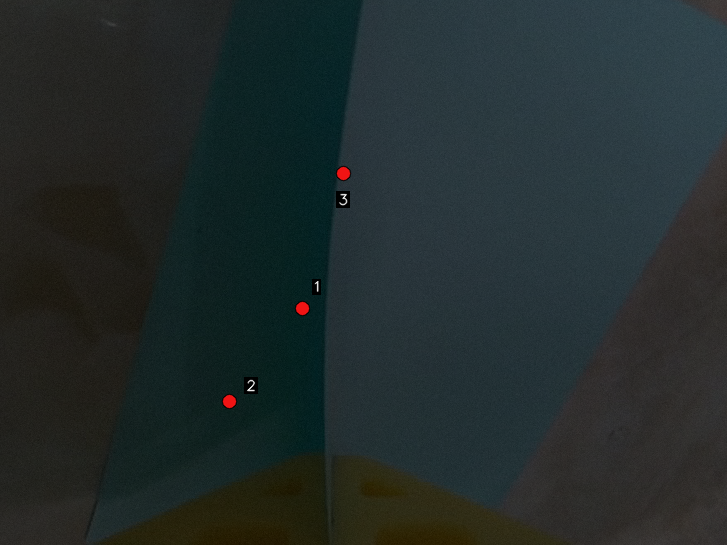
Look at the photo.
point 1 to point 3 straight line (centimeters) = 2.1
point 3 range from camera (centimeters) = 9.0
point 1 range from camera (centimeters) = 9.7
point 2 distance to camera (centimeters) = 9.7
